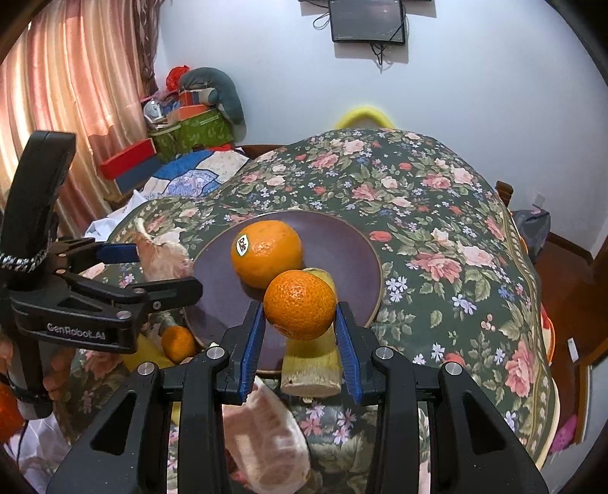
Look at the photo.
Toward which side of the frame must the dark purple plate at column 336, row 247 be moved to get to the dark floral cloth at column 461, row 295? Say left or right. right
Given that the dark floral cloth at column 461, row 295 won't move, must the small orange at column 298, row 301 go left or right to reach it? right
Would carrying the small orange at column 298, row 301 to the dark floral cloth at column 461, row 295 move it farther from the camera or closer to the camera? farther
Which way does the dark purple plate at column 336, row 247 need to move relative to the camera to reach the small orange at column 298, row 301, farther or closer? closer
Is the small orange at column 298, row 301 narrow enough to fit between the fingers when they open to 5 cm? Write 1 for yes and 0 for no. 1
